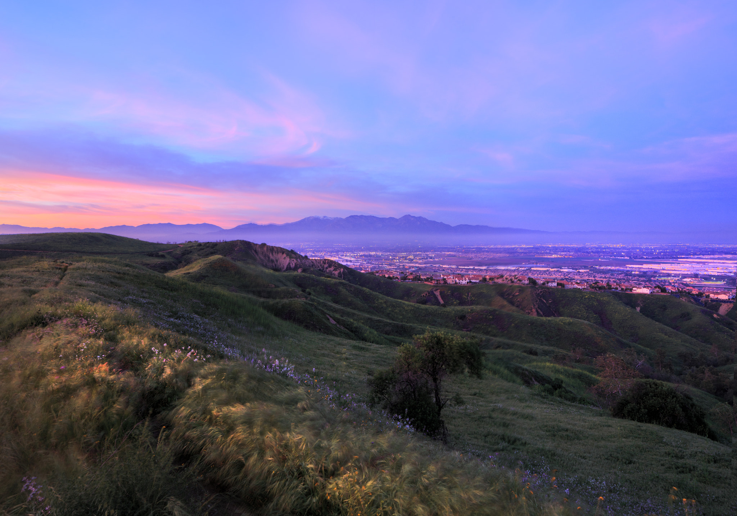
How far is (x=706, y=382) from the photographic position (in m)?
41.4

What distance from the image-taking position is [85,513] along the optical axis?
269 cm

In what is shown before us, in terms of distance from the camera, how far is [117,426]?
14.9ft

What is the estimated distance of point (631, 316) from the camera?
79.3m

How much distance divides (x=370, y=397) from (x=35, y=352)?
419 inches

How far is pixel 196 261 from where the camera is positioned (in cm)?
6156

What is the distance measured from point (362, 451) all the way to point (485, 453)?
873 centimetres

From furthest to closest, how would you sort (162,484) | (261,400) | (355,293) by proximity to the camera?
(355,293) > (261,400) > (162,484)

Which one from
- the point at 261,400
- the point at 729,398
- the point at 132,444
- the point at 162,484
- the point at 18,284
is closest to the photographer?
the point at 162,484

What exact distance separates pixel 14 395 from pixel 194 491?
3625 mm

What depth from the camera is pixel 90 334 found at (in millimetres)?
7695

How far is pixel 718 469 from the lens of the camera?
11.2 m

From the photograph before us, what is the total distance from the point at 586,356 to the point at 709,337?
2024 inches

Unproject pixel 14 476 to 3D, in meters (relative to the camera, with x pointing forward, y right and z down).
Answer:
(3.12, -3.90, 2.42)

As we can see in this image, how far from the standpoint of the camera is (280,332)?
2284 cm

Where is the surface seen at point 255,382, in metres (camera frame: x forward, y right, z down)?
(7.15, -2.84, 3.14)

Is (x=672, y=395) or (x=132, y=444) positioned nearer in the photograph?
(x=132, y=444)

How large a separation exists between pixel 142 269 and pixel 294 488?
34.2 metres

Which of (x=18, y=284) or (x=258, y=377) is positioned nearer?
(x=258, y=377)

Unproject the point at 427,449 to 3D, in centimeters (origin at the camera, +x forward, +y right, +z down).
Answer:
(597, 124, 404)

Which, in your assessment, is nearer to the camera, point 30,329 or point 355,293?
point 30,329

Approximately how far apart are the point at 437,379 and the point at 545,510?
11.4 metres

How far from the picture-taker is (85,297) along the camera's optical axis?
1226cm
